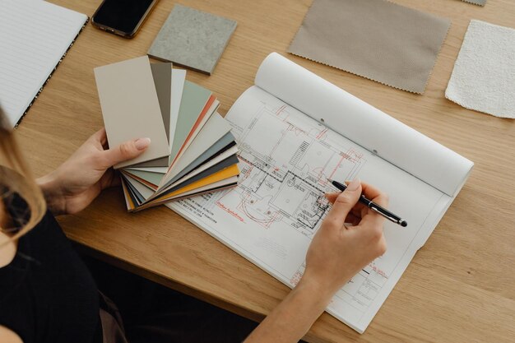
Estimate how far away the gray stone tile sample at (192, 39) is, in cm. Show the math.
Edge pixels: (160, 28), (225, 48)
Physical size: about 14.2 cm
Size in pixels = sqrt((225 - 160)^2 + (48 - 28)^2) = 68 px
Focal length: about 500 px
Depth = focal length * physical size / size in pixels = 500 * 14.2 / 68 = 104.4 cm
